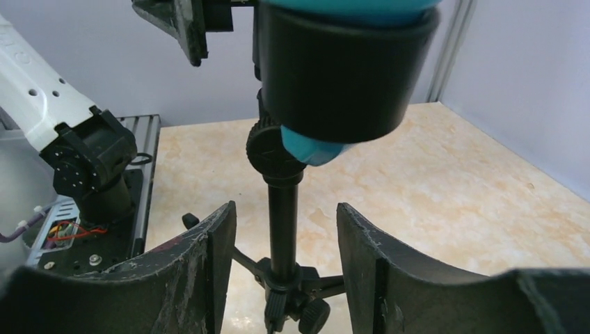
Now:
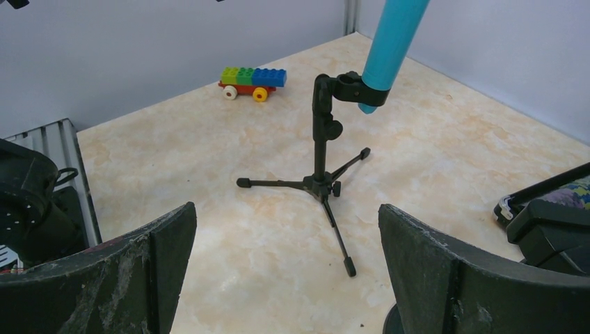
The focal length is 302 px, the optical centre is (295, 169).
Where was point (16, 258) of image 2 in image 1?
[76, 215]
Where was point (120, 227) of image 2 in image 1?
[167, 217]
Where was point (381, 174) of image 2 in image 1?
[436, 243]
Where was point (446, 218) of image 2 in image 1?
hidden
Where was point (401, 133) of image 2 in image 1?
[466, 208]
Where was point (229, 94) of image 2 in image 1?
hidden
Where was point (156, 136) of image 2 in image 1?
[225, 148]
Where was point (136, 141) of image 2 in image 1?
[206, 147]
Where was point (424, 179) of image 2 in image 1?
[484, 262]
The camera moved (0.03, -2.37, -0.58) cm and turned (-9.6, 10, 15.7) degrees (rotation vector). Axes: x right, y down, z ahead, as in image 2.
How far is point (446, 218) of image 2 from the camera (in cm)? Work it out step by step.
In image 1: hidden, so can't triangulate
Depth: about 40.5 cm
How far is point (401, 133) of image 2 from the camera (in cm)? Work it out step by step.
In image 1: (466, 208)
Lens distortion: small
Without the rotation = (466, 208) rotated by (9.6, -10, -15.7) degrees = (400, 119)
Disparity in y = 119 - 133 = -14 px
Pixels from centre = 119 - 169 = -50 px
Depth = (focal length * move down - pixels from centre * move ahead) / disparity = (302 * (-2.37) - (-50) * (-0.58)) / (-14) = (-715.74 - 29) / (-14) = -744.74 / (-14) = 53.2 cm
